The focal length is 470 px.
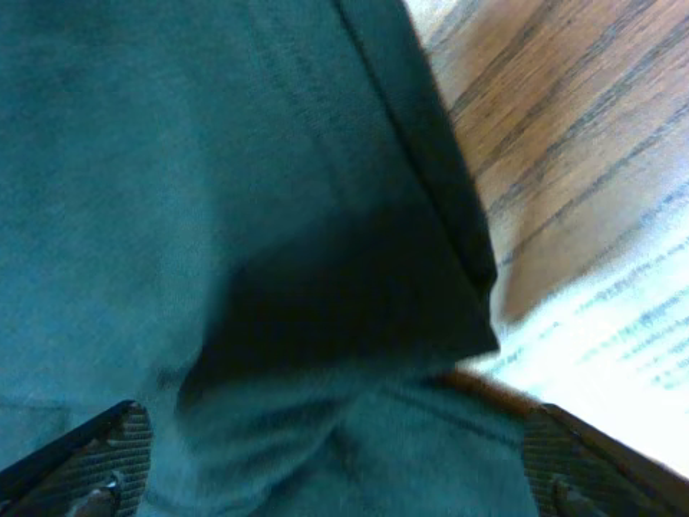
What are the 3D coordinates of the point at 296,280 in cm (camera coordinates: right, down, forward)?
(-1.2, 0.5, 11.5)

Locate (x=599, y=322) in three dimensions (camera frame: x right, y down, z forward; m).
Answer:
(0.058, 0.015, 0.106)

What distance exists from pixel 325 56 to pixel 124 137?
5.3 centimetres

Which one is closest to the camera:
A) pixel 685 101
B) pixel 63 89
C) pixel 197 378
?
pixel 685 101

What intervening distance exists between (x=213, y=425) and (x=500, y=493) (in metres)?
0.081

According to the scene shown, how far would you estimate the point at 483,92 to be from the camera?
9.2cm

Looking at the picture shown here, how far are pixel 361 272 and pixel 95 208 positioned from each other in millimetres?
71

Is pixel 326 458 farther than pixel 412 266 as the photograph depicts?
Yes

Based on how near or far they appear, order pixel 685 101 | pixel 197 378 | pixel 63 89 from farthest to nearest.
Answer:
pixel 197 378 → pixel 63 89 → pixel 685 101

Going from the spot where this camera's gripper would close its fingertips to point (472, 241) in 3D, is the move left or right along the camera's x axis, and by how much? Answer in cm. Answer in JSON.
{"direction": "right", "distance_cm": 3.0}

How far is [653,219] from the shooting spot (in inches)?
3.68

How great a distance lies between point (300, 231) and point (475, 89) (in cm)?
4.9

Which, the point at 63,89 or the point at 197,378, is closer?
the point at 63,89

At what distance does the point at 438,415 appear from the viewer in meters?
0.123

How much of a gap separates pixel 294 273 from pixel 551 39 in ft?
0.238

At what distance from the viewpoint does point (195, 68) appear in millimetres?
99

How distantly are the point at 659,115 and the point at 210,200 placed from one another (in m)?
0.095

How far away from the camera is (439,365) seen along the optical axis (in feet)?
0.369

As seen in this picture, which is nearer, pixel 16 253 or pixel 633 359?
pixel 633 359

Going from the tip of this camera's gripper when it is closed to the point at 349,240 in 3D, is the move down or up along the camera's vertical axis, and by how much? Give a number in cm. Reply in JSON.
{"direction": "up", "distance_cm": 3.9}

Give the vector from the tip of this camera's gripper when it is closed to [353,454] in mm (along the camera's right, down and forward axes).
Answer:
(5, 21, 37)

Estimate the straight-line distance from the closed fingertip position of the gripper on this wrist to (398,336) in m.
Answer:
0.027

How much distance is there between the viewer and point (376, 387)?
12.0 centimetres

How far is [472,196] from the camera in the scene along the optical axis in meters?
0.101

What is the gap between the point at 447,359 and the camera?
0.365ft

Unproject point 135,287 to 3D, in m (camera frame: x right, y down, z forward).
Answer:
(-0.057, 0.008, 0.126)

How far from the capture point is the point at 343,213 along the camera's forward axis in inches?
4.17
